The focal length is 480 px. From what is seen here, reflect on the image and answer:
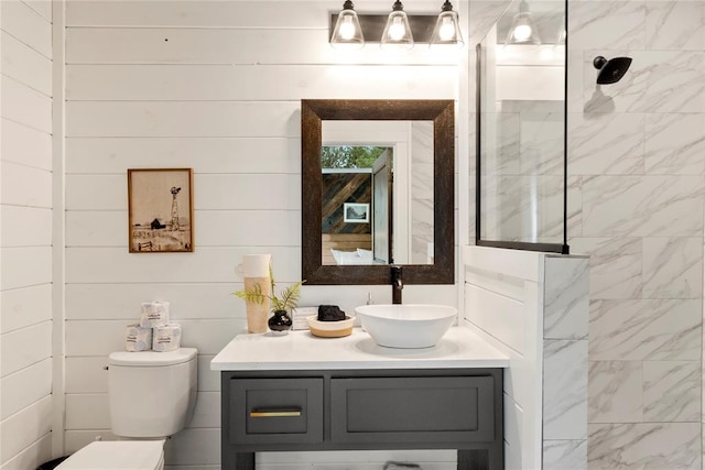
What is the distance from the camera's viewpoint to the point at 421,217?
7.13 feet

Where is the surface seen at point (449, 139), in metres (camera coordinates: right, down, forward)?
(0.45, -0.44, 2.17)

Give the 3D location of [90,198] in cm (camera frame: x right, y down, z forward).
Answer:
(-118, -16, 215)

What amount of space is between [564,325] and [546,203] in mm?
358

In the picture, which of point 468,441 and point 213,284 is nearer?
point 468,441

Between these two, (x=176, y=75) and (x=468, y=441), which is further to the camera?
(x=176, y=75)

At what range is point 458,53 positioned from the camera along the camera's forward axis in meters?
2.19

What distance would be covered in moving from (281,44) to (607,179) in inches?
61.2

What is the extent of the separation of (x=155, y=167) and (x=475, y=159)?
1419 millimetres

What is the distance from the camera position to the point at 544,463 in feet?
4.60

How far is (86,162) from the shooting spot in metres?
2.15

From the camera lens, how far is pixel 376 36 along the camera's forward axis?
2.17 m

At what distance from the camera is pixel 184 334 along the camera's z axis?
2184 mm

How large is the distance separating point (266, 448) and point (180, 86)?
5.18 feet

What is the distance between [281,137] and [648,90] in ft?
5.26

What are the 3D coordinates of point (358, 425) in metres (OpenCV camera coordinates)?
(0.02, 0.65, 1.62)

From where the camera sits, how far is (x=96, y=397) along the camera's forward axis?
2168 mm

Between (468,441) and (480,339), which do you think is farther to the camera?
(480,339)

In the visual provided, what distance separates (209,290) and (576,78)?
6.07ft

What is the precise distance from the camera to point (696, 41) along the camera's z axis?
6.69 ft

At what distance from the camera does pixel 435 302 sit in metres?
2.21
